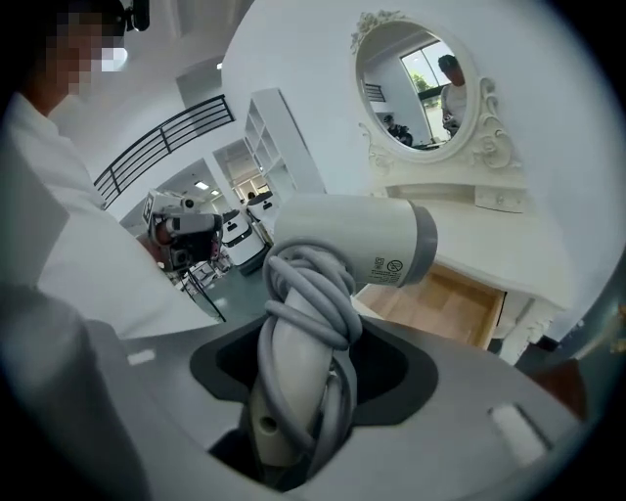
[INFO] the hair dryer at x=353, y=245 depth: 3.8 in
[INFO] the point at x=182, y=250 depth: 8.4 in
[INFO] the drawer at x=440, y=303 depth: 12.4 in
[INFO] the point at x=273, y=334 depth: 2.7 in
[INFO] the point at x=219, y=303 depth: 81.4 in
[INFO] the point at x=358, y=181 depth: 37.1 in
